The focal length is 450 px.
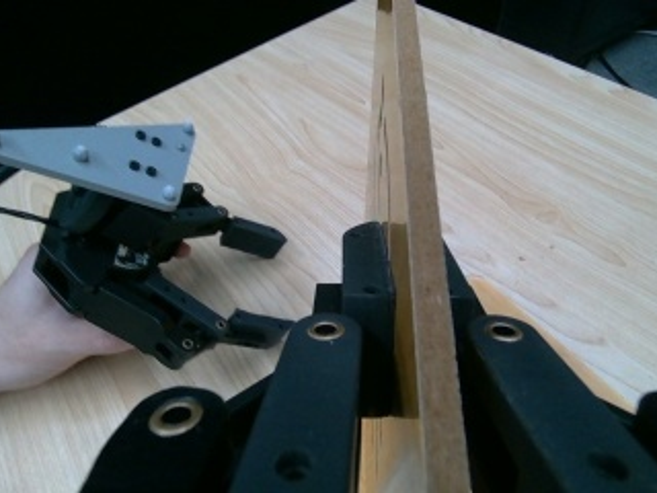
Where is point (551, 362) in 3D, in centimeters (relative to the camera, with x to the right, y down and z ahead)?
(3.3, 1.7, 6.5)

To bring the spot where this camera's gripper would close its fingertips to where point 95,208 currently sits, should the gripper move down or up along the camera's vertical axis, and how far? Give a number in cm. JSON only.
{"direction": "up", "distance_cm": 2.5}

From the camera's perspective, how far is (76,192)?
207 millimetres

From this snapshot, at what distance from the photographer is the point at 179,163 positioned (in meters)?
0.211

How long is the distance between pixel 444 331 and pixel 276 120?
1.274 ft

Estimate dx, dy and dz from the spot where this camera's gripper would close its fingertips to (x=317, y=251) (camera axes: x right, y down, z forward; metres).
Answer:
(-0.022, -0.005, 0.209)

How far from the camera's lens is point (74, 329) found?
23.8 cm

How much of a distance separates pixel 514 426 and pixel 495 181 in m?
0.308

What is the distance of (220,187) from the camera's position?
37.7 centimetres

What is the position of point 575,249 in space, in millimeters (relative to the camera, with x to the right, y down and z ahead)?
(165, 2, 288)

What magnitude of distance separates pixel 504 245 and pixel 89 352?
0.261 metres

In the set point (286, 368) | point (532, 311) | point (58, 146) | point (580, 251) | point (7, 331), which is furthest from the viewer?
point (580, 251)

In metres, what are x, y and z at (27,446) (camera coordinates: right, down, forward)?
(-0.171, 0.114, 0.261)

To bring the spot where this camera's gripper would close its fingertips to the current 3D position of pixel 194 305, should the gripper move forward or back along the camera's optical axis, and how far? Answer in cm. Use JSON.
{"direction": "forward", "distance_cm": 12.4}

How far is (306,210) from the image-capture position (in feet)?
1.138

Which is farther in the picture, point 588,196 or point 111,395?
point 588,196

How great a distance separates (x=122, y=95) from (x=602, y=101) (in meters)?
0.629

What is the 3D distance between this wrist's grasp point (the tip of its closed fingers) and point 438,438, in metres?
0.057

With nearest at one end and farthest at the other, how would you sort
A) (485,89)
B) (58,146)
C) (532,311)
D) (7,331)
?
(58,146)
(7,331)
(532,311)
(485,89)

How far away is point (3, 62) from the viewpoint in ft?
1.894

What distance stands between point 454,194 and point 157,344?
22.9 centimetres

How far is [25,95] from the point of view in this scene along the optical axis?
609 mm

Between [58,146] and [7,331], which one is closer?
[58,146]

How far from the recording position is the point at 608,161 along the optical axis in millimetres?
332

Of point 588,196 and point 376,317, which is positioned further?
point 588,196

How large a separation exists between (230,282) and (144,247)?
0.091 m

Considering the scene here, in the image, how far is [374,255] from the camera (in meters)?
0.102
